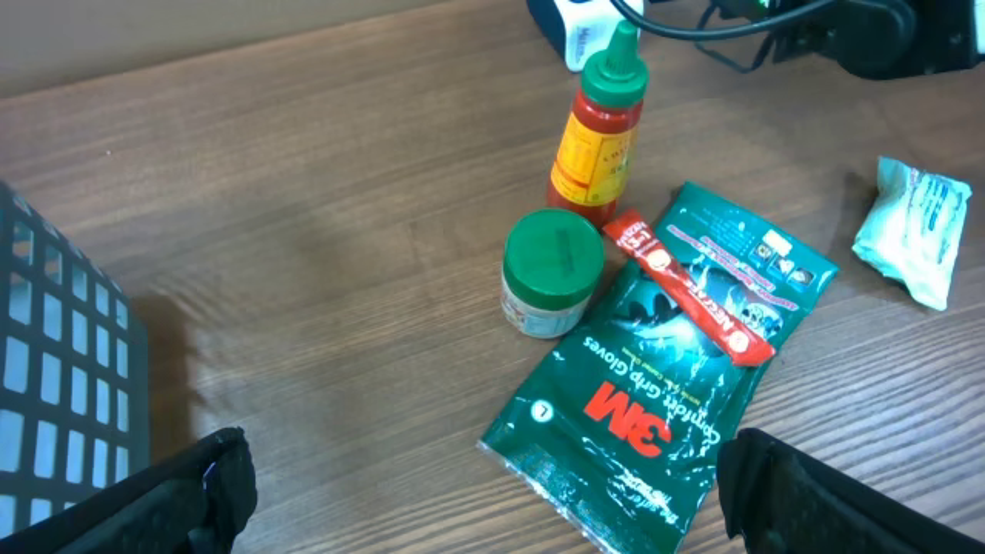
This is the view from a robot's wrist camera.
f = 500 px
Measured sideways from the fingers, the position of the green lid at (556, 259) is 0.041 m to the right.
The forward offset of the red strip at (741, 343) from the gripper's fingertips along the gripper's axis is 0.240 m.
Measured against the claw, the bottle at (590, 171) lies right.
The sideways correction needed to align the end effector with the green pouch is 0.086 m to the right.
Depth-wise, along the approach, the green lid at (556, 259) lies in front of the fingers by 0.226 m.
The range from the camera to the green pouch is 0.345 m.
The fingertips would come level with the bottle at (590, 171) after a forward move of 0.284 m.
The side of the gripper that the red strip is on is the right.
